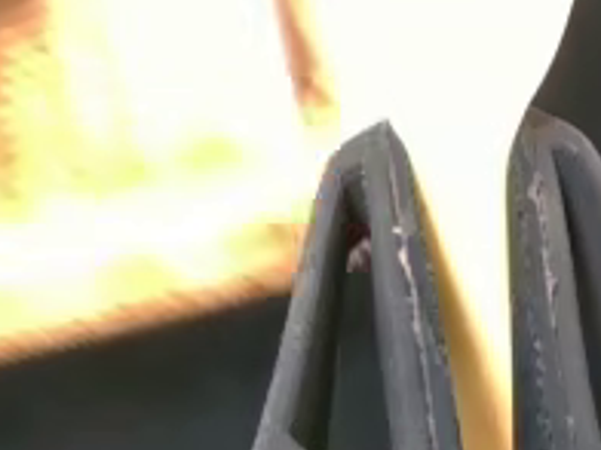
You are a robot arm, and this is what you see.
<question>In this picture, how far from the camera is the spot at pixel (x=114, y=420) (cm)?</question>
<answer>The spot at pixel (x=114, y=420) sits about 24.2 centimetres away.</answer>
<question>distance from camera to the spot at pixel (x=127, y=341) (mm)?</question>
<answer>Its depth is about 247 millimetres.</answer>
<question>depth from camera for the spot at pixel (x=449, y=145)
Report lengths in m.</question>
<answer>Approximately 0.114 metres.</answer>
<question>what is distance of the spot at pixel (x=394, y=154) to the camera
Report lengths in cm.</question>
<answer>11.3 centimetres or so.</answer>
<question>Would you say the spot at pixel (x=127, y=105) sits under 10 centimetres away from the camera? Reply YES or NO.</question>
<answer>NO</answer>
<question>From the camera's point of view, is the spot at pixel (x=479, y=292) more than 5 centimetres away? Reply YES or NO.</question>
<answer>YES</answer>
